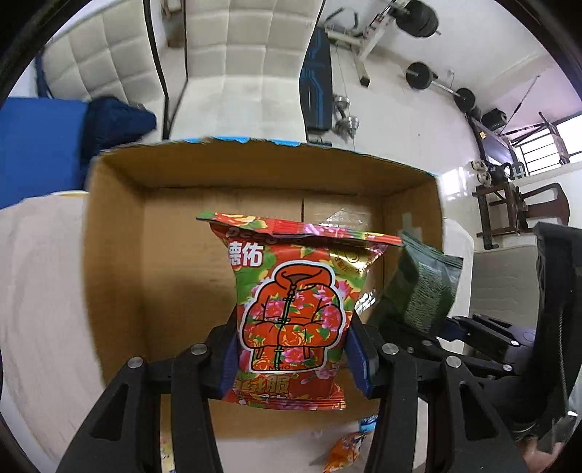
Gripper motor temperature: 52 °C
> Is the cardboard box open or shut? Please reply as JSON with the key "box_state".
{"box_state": "open"}
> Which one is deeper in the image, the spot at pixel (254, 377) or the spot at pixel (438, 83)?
spot at pixel (438, 83)
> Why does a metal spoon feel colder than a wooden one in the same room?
Metal conducts heat away from your hand faster than wood does.
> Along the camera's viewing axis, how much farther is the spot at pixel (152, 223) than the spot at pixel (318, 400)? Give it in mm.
119
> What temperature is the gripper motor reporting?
52 °C
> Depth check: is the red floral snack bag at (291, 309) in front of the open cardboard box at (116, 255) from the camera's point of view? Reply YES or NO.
YES
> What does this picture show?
It shows a robotic gripper holding a colourful red packet above an open brown cardboard box.
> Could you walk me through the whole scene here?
A black gripper holds a shiny red floral packet over an open cardboard box, with a dark green packet near the box's right side. Around it are a white padded chair, something blue on the left, and dumbbells on the pale floor at the upper right.
